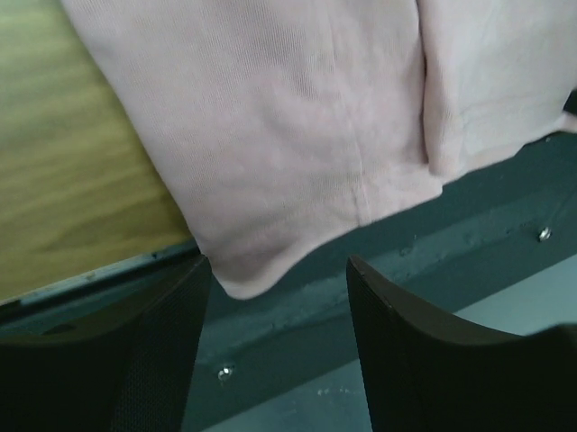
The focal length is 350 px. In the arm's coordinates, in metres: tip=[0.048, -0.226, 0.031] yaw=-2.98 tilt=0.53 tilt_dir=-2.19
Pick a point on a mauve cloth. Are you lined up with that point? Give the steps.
Mauve cloth: pixel (275, 110)
Where the gripper would land: (263, 245)
Gap right in the image ≈ 0.009 m
Gap up in the image ≈ 0.059 m
Image right, in the arm's axes = (cos(yaw), sin(yaw)) = (cos(-2.98), sin(-2.98)) = (-0.987, -0.161)
Image up, in the arm's axes = (-sin(yaw), cos(yaw)) = (0.161, -0.987)
Move = gap right · image right + gap up · image up = 0.009 · (-0.987, -0.161) + 0.059 · (0.161, -0.987) = (0.001, -0.060) m
Target = tip + move = (0.048, -0.226) + (0.001, -0.060) = (0.049, -0.286) m
Distance to move = √(0.001² + (-0.060)²) = 0.060 m
Lined up (within 0.02 m)? 0.060 ≥ 0.02, so no
